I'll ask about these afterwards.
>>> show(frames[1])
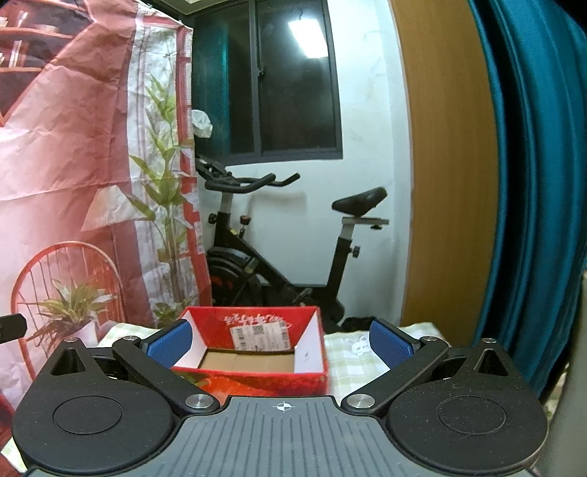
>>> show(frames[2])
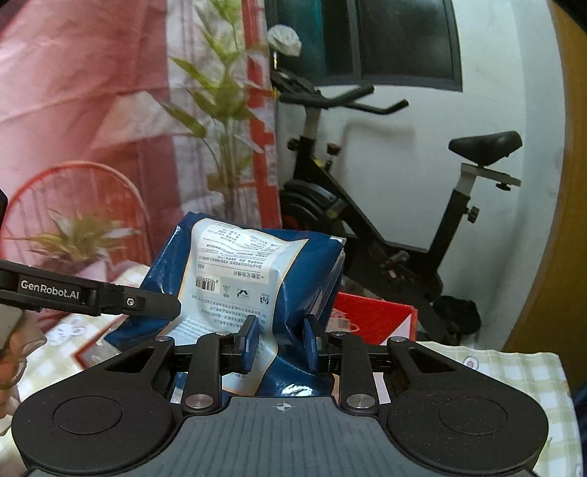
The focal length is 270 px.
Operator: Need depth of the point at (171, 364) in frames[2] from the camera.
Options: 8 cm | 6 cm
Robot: 8 cm
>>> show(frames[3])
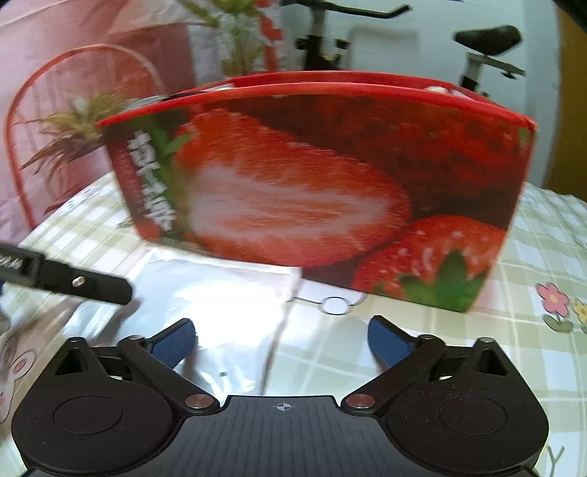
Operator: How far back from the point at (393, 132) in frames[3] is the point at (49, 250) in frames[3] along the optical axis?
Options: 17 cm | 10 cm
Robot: 17 cm
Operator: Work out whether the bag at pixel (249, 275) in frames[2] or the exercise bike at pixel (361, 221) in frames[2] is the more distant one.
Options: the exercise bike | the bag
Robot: the exercise bike
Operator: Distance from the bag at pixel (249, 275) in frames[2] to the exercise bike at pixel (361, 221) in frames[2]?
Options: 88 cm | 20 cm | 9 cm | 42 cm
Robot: 88 cm
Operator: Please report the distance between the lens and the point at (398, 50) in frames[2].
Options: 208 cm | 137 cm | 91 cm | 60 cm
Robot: 91 cm
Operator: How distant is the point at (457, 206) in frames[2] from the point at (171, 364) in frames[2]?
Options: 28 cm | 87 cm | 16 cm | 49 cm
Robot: 87 cm
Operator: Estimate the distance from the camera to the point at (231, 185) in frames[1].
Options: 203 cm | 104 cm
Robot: 104 cm
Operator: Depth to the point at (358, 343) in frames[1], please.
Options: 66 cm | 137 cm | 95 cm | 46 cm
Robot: 66 cm
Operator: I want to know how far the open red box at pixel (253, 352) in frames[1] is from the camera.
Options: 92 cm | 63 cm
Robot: 63 cm
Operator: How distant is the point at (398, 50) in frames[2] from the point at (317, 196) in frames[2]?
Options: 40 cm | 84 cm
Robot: 84 cm
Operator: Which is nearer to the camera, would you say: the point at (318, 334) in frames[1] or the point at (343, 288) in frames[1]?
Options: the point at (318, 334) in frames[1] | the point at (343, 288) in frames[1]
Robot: the point at (318, 334) in frames[1]
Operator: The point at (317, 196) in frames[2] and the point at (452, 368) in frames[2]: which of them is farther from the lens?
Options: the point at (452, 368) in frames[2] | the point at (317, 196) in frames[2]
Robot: the point at (317, 196) in frames[2]
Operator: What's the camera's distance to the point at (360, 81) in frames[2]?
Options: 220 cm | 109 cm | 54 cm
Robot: 109 cm
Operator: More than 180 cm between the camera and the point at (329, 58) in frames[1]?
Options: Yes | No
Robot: No
